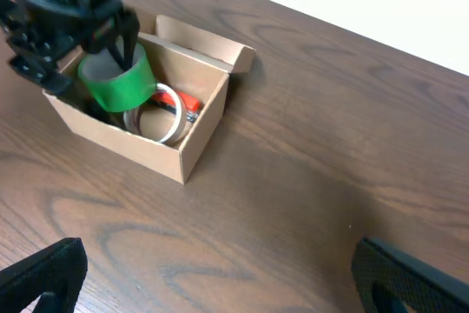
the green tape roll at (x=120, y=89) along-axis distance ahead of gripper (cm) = 26.7
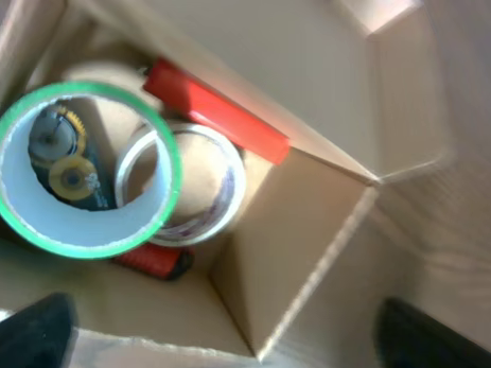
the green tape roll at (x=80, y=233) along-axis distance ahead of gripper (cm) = 8.2
